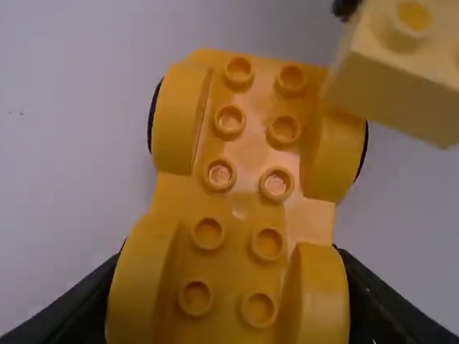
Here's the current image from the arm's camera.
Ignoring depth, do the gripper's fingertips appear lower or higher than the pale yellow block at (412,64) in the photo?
Lower.
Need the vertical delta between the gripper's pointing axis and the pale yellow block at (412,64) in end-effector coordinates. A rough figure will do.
Up by 62 mm.
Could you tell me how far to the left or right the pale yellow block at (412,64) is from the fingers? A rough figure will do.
Right by 35 mm.
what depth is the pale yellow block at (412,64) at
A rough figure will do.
About 60 mm.
